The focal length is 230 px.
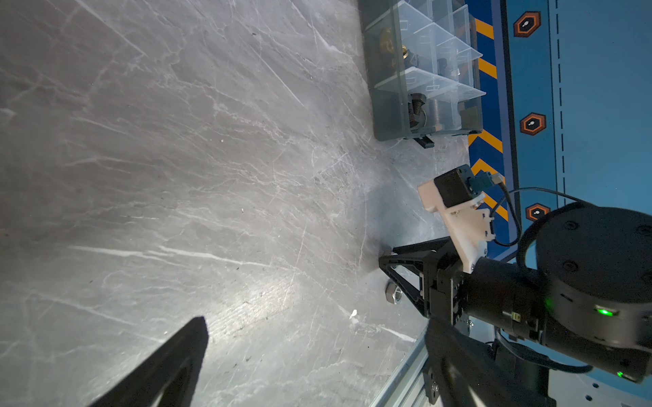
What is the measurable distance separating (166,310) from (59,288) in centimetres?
5.3

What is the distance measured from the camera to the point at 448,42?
0.329m

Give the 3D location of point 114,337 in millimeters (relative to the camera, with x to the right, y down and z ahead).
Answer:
(-117, 75, 131)

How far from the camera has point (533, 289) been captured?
0.198 meters

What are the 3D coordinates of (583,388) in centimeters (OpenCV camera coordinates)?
(35.2, 23.4, 30.3)

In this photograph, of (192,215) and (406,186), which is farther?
(406,186)

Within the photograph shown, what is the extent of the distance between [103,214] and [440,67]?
0.436 m

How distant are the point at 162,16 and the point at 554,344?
0.365 m

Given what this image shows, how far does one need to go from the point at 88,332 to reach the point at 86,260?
0.037 metres

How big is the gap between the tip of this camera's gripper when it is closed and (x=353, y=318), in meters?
0.192

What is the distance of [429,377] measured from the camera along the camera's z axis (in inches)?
15.00

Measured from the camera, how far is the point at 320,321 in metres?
0.232

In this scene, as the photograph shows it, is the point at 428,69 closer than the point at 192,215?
No

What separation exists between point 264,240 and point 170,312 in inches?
3.00

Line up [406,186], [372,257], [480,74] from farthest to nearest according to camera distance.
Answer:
[480,74] → [406,186] → [372,257]

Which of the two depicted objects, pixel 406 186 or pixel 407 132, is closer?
pixel 407 132

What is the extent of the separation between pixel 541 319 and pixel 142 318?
0.297 metres

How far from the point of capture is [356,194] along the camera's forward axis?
0.270 m

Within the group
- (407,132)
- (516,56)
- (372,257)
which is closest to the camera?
(407,132)

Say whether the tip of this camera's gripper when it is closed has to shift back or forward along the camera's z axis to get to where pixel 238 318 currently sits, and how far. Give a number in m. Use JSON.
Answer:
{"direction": "forward", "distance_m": 0.083}

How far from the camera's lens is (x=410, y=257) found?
27.0 centimetres

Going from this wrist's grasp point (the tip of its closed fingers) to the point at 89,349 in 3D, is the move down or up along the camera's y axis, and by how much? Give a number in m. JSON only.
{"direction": "down", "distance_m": 0.026}

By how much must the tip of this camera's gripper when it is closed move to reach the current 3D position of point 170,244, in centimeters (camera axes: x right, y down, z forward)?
(-9.7, -2.4, 5.4)

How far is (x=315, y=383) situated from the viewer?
0.748 ft

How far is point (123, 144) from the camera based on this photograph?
135mm

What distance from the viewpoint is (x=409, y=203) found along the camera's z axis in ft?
1.155

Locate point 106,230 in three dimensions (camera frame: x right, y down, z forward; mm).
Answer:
(-120, 16, 130)
